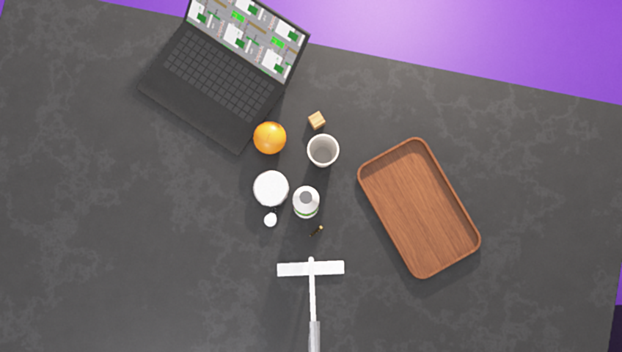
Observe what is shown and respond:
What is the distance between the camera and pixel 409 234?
2307 millimetres

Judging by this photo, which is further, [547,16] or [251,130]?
[547,16]

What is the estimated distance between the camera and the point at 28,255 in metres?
2.30

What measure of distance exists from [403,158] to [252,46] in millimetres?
462

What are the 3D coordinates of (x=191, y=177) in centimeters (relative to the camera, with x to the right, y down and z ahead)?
(-29.5, 0.5, 232.9)

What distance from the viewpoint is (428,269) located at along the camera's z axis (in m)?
2.29

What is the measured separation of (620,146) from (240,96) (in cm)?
95.0

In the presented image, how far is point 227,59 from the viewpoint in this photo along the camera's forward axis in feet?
7.75

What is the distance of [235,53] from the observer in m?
2.36

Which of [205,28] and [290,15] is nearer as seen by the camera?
[205,28]

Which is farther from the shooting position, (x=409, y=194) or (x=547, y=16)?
(x=547, y=16)

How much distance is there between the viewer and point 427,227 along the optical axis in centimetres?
231.0

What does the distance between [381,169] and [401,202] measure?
3.78 inches

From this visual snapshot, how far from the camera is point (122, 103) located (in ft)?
7.73

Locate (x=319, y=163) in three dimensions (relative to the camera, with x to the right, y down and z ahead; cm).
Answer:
(2.1, -3.2, 233.2)

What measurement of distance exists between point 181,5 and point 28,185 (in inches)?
47.51

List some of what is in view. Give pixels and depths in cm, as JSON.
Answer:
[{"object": "cup", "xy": [323, 149], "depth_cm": 233.7}, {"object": "laptop", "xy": [226, 68], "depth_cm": 235.8}]

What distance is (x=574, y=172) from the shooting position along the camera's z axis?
7.660 ft
